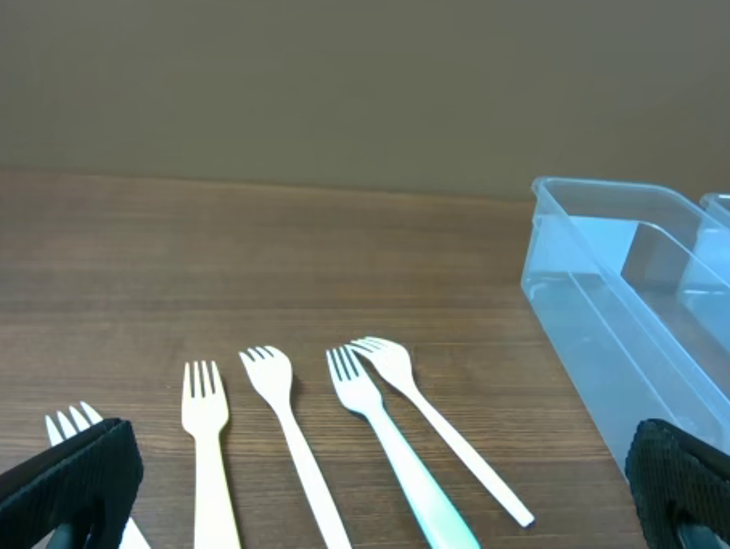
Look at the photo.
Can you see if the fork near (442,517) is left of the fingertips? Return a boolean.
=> False
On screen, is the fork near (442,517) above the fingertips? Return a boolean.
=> False.
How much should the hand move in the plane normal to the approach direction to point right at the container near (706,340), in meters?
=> 0.267 meters to the right / 0.179 meters down.
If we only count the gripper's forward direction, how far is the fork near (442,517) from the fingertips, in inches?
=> 4.3 inches.
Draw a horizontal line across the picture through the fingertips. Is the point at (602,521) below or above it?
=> Below.
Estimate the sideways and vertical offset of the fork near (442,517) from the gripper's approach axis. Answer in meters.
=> 0.028 meters to the right / 0.160 meters down.
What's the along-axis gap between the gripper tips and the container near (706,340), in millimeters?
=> 291 millimeters.
